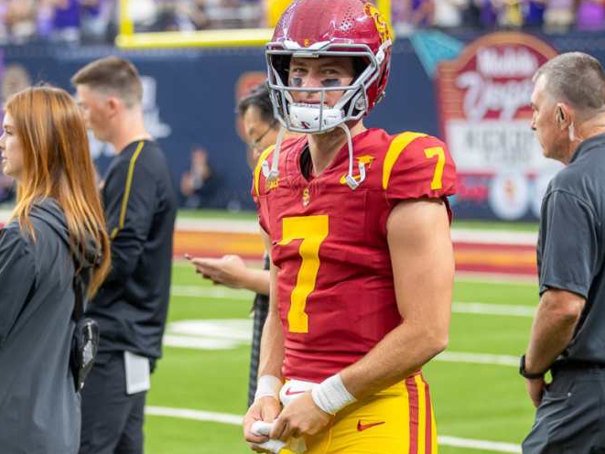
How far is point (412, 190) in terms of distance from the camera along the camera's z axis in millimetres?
6001

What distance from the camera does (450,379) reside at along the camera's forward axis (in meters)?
18.6

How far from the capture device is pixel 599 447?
7866mm

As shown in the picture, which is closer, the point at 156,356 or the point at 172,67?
the point at 156,356

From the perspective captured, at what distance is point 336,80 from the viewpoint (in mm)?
6253

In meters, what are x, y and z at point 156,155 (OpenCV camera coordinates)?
(-0.66, -0.33, 10.71)

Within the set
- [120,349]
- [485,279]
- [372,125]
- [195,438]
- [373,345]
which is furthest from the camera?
[372,125]

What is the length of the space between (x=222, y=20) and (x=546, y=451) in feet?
131

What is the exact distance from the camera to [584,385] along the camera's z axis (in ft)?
26.1

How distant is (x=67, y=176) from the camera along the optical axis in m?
8.11

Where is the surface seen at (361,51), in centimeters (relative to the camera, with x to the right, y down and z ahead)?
(16, -46, 619)

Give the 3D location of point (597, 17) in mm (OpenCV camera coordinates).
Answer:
(5102, -3621, 40624)

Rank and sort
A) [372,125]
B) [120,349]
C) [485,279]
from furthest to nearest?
[372,125], [485,279], [120,349]

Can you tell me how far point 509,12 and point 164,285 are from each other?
3199cm

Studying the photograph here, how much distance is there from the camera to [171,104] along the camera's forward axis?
1965 inches

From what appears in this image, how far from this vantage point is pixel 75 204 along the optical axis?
26.5 feet

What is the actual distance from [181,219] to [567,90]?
125 feet

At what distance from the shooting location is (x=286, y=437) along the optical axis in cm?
616

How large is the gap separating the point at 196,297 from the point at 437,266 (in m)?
22.0

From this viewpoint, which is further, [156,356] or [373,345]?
[156,356]

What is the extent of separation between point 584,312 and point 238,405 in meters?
9.10

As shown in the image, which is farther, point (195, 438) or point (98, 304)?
point (195, 438)

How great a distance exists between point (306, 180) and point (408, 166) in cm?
45
